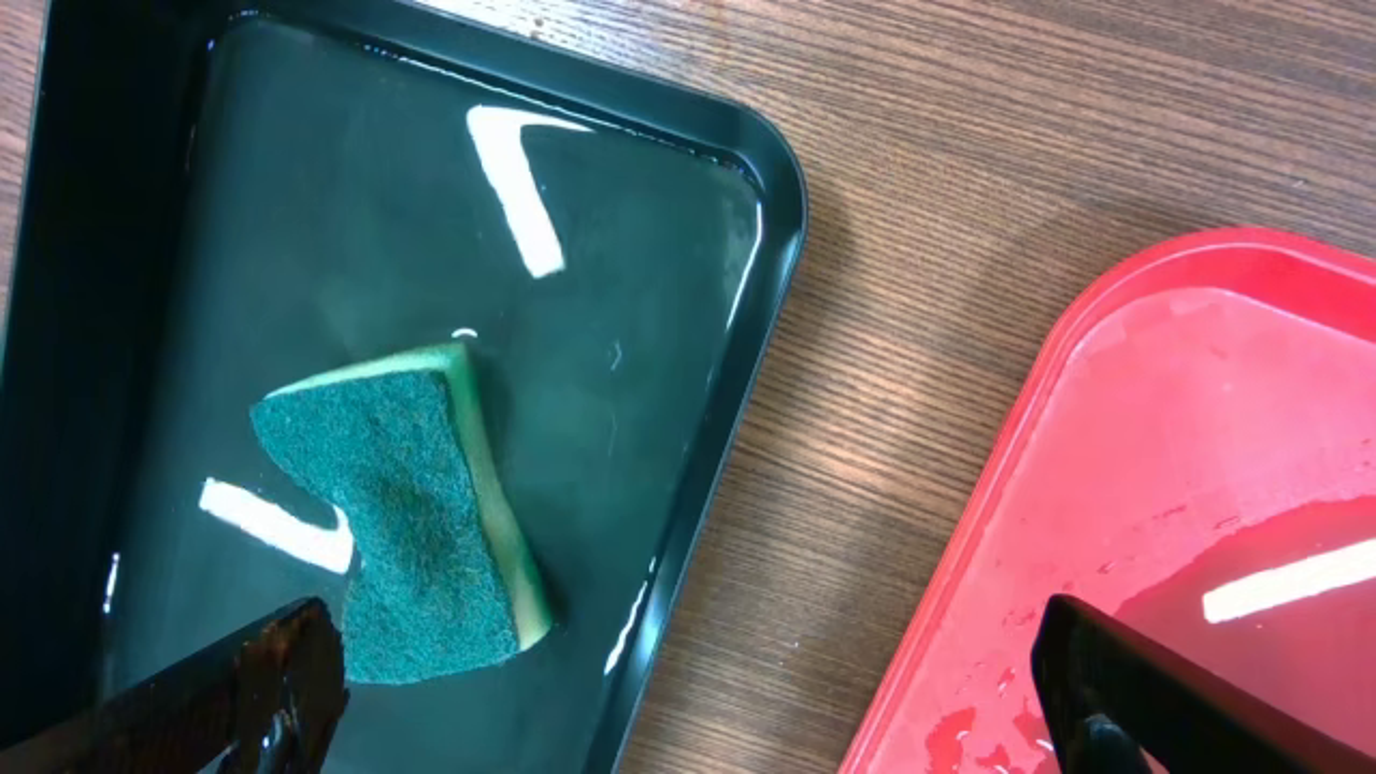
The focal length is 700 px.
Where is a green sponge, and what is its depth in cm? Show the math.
Pixel: (370, 431)
Endpoints: (353, 366), (450, 674)
Size in the image = √((450 - 353)² + (674 - 366)²) = 323 px
Real size ≈ 9.0 cm
Depth = focal length · real size / size in the image = 700 · 9.0 / 323 = 19.5 cm
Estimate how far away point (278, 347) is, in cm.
21.5
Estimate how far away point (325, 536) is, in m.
0.22
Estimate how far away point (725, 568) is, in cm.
21.6
